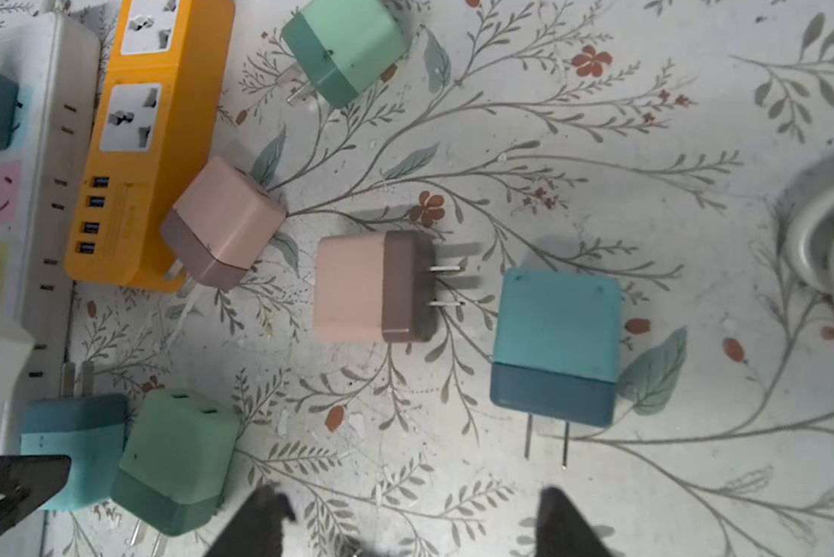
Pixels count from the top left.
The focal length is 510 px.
Question: To stop the big teal plug at pixel column 555, row 350 from being pushed sideways into the white power strip at pixel column 58, row 137, which side of the big teal plug at pixel column 555, row 350 should a stopper go on, left or right, as the camera sees it?
Answer: left

Question: Which side of the white power strip at pixel column 58, row 137 would I tap, right or left as seen in the image, to move it closer to the big teal plug at pixel column 555, row 350?
Answer: left

